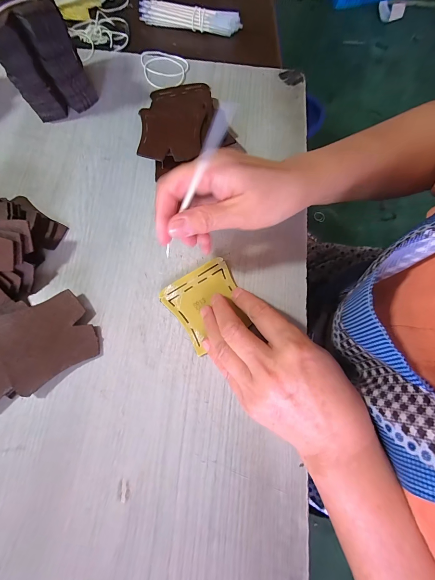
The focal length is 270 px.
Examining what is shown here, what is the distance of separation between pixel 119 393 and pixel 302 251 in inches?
9.15

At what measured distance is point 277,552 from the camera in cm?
22.0

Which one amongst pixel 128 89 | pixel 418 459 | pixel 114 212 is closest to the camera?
pixel 418 459

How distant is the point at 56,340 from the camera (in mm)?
238

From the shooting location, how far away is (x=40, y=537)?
207mm

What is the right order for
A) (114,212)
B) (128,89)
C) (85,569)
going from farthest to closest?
(128,89) → (114,212) → (85,569)

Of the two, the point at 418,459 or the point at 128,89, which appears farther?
the point at 128,89

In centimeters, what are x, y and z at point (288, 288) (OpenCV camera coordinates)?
(7.1, -0.2, 28.0)

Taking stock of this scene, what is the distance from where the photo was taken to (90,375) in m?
0.244

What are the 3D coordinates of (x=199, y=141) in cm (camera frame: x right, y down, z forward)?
(-2.2, -16.8, 30.1)

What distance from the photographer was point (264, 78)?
1.219ft

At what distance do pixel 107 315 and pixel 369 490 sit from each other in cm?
24.9

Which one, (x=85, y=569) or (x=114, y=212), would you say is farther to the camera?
(x=114, y=212)

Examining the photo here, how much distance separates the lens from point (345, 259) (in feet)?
1.570

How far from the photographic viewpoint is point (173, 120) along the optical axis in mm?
302

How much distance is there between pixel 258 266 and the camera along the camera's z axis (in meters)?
0.286

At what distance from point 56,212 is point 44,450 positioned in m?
0.235

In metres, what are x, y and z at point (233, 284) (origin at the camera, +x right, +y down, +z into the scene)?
(0.015, -0.006, 0.275)

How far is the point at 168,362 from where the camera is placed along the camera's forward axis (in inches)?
9.93

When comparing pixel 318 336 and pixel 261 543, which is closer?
pixel 261 543

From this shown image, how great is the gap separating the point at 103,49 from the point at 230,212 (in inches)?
14.47

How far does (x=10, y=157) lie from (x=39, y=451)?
0.323 meters

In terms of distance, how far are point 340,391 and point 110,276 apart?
0.228m
